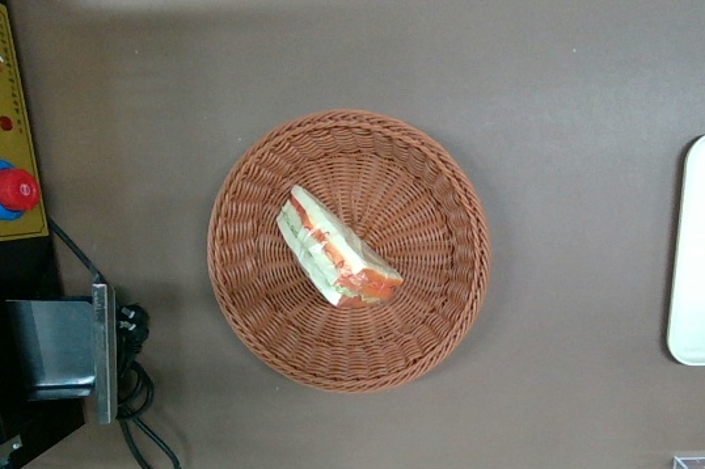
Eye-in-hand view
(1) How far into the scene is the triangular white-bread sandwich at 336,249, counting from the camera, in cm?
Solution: 46.7 centimeters
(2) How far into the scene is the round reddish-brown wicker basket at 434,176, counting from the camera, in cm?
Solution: 52.6 centimeters
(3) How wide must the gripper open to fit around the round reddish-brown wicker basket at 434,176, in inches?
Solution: 11.4 inches
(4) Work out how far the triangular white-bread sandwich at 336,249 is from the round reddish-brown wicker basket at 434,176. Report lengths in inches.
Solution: 5.4 inches
